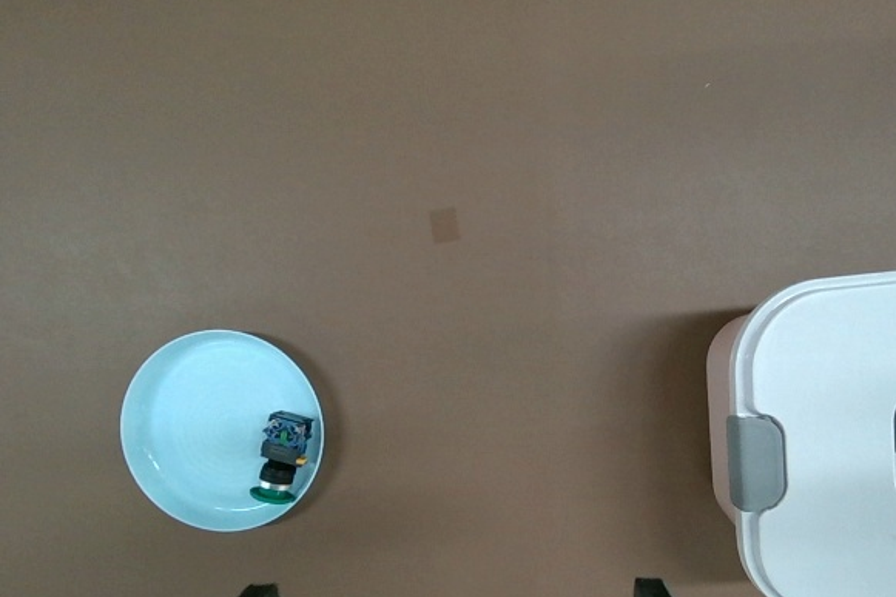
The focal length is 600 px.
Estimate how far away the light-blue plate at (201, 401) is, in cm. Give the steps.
True size ≈ 18.1 cm
Edges: (151, 500), (290, 362)
Apparent size = √((290 - 151)² + (500 - 362)²) = 196 px
Depth = focal length · true size / apparent size = 600 · 18.1 / 196 = 55.4 cm
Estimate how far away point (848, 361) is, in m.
0.389
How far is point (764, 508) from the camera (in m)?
0.397
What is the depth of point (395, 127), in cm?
53.0
